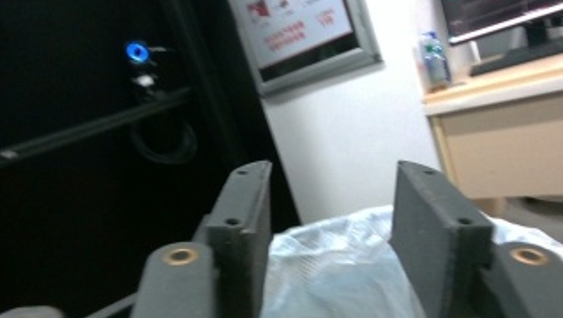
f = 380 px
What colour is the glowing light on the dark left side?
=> The glowing light is blue.
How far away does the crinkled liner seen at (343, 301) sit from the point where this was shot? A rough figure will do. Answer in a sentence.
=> The crinkled liner seen at (343, 301) sits about 0.3 metres away.
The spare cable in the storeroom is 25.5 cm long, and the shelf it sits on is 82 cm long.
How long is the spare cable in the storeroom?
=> 25.5 cm
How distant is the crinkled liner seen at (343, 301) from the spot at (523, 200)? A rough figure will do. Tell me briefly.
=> Somewhere around 1.9 metres.
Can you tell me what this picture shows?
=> Two dark gripper fingers point towards a crinkled, pale plastic liner, with a framed sign on a white wall behind and a desk with a bottle and a monitor on the right.
